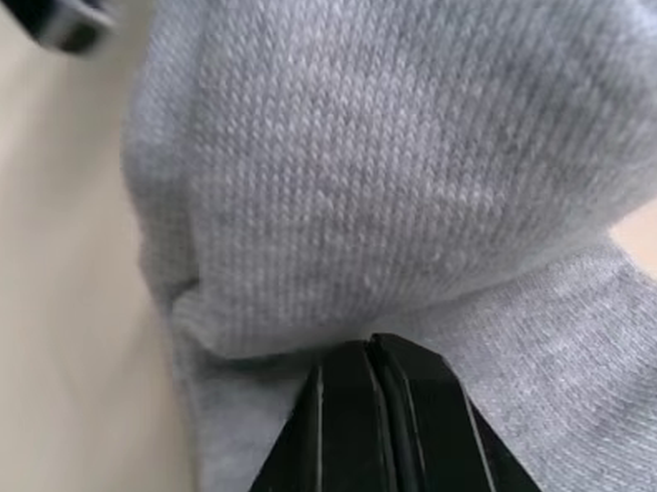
> Where along the depth axis is the surface at <224, 287>, counting from the camera?
7.4 centimetres
> The surface at <224, 287> to the surface at <170, 37>, how far?
2.7 centimetres
> Give the depth of the surface at <294, 123> relative to the camera.
6.4 centimetres
> Which is further off, the surface at <536, 294> or the surface at <397, 91>?
The surface at <536, 294>
> How far back from the lens is the surface at <455, 489>?
6.0 centimetres
